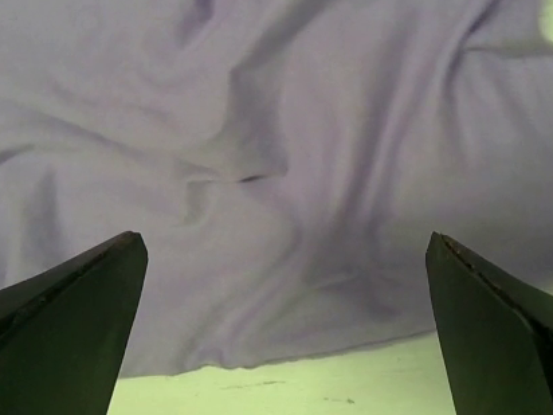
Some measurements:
Query: Estimate depth: the wrinkled cloth at (281, 101).
Result: approximately 23.3 centimetres
Query: Could you estimate how far the spot at (550, 357) is from the camera?
Result: approximately 7.6 centimetres
Query: What is the depth value of the spot at (250, 403)?
Result: approximately 27.7 centimetres
